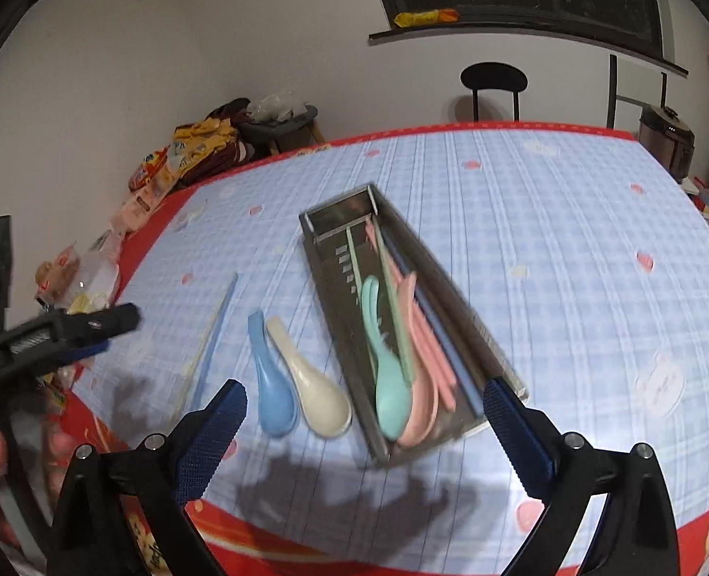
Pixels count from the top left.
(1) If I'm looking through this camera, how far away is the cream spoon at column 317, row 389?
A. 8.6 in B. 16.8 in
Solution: A. 8.6 in
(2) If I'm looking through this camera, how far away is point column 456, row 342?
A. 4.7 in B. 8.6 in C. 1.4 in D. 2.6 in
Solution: B. 8.6 in
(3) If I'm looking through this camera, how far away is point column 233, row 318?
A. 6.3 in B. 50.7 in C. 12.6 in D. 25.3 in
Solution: C. 12.6 in
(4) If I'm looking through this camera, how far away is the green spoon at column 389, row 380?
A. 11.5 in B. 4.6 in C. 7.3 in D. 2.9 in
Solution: C. 7.3 in
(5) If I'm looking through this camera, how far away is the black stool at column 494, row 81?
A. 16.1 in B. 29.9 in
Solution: B. 29.9 in
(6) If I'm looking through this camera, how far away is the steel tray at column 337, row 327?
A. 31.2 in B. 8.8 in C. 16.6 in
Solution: B. 8.8 in
